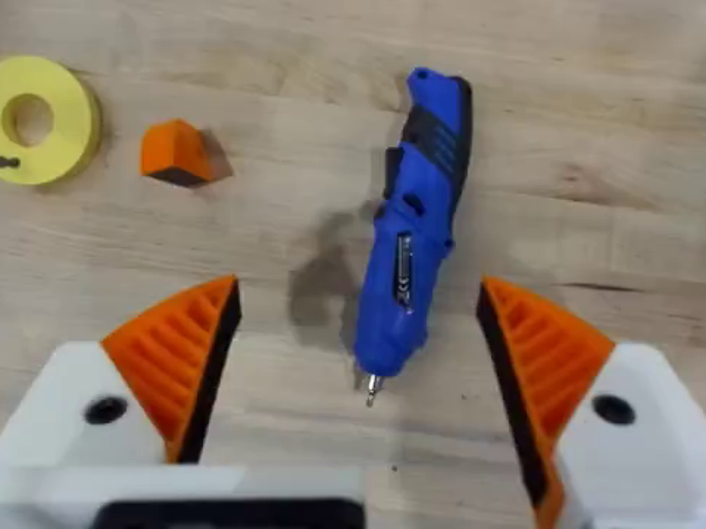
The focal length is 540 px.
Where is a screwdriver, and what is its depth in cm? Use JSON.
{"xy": [412, 234], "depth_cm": 34.6}
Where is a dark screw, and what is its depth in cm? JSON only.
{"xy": [6, 162], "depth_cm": 36.5}
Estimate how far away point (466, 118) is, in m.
0.354
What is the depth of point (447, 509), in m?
0.396
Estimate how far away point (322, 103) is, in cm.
38.5
